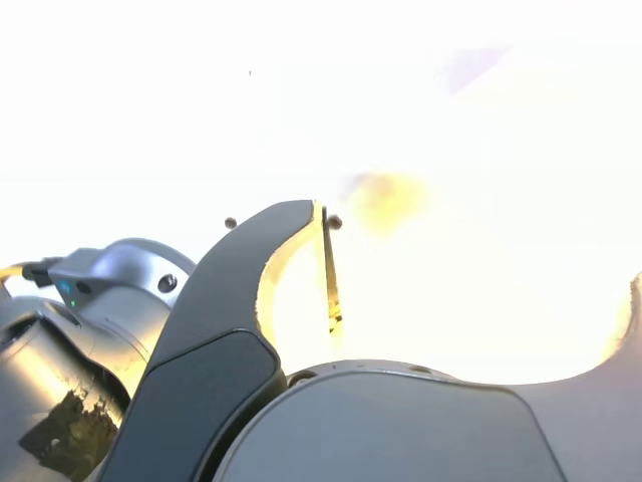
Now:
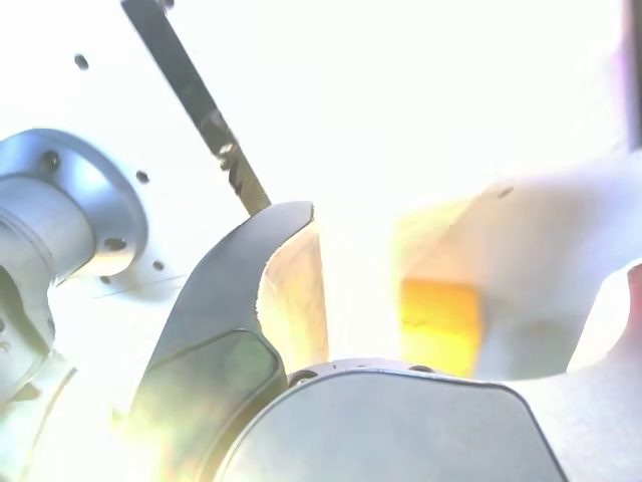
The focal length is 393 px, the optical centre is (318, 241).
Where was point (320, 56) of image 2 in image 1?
[435, 305]
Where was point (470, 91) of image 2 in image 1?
[529, 362]
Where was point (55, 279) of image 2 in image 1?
hidden
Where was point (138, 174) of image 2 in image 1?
hidden
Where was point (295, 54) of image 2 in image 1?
[416, 296]
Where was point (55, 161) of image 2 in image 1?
[172, 283]
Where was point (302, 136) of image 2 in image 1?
[394, 338]
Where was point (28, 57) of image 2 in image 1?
[181, 204]
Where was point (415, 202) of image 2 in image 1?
hidden
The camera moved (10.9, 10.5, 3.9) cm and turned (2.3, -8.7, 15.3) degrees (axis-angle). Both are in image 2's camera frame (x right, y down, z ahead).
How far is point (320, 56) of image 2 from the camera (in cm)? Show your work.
Same point in image 1: (435, 305)
Lens distortion: small
Without the rotation = (435, 305) rotated by (-2.3, 8.7, -15.3) degrees = (520, 282)
Shift in y = 282 - 56 = 226 px
Pixels from centre = 282 - 241 = 41 px
Depth = (focal length * move down - pixels from centre * move ahead) / shift = (393 * 10.5 - 41 * 3.9) / 226 = (4126.5 - 159.9) / 226 = 3966.6 / 226 = 17.6 cm
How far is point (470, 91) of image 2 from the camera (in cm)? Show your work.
Same point in image 1: (529, 362)
Lens distortion: small
Without the rotation = (529, 362) rotated by (-2.3, 8.7, -15.3) degrees = (647, 317)
Shift in y = 317 - 91 = 226 px
Pixels from centre = 317 - 241 = 76 px
Depth = (focal length * move down - pixels from centre * move ahead) / shift = (393 * 10.5 - 76 * 3.9) / 226 = (4126.5 - 296.4) / 226 = 3830.1 / 226 = 16.9 cm
